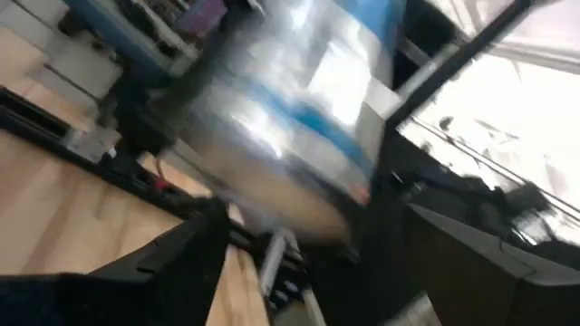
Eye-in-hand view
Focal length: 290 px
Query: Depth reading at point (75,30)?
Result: 9ft
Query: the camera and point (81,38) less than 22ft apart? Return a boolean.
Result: true
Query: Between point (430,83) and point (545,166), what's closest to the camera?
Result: point (430,83)
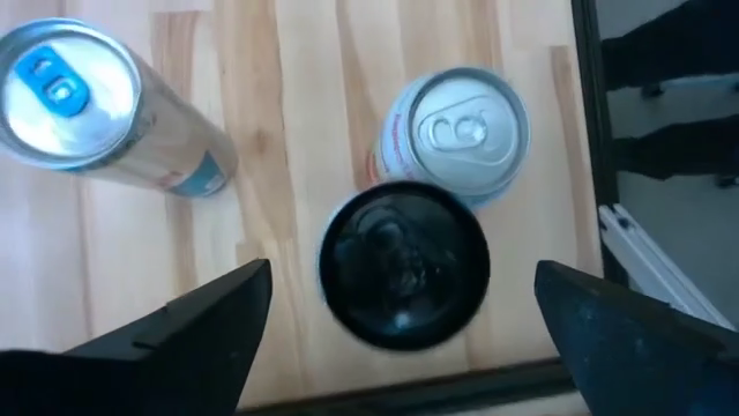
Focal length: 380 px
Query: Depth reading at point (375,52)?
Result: 1ft
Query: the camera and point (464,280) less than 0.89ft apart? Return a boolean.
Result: true
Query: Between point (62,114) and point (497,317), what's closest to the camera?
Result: point (62,114)
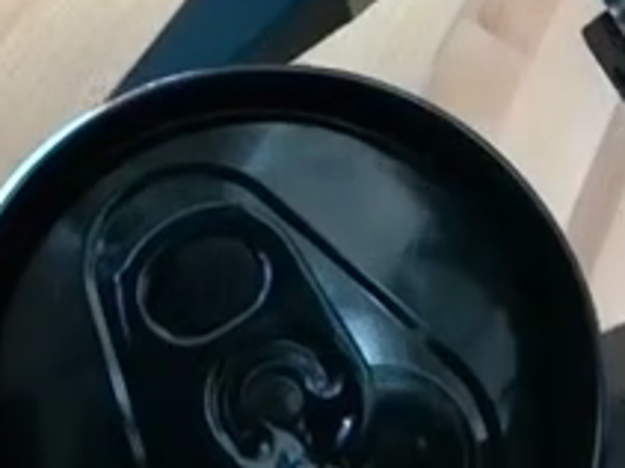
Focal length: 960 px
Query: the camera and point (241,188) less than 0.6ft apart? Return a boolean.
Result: true
